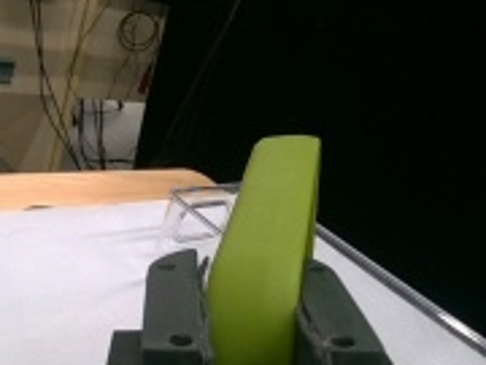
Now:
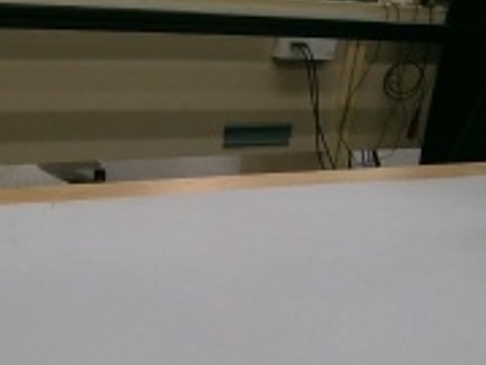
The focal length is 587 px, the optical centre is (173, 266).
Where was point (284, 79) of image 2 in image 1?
[7, 8]
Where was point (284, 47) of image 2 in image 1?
out of view
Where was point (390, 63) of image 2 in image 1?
[125, 10]
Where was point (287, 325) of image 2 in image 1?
out of view
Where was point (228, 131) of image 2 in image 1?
out of view
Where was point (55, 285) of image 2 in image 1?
out of view
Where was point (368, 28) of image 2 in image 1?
out of view
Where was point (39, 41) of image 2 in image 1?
out of view
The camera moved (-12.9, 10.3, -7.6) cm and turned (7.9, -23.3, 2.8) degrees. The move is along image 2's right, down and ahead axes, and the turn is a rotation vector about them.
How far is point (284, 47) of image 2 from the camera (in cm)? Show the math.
Same point in image 1: out of view, so can't triangulate
Depth by eye ≈ 154.9 cm
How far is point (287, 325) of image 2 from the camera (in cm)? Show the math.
Same point in image 1: out of view, so can't triangulate
Depth by eye ≈ 31.0 cm
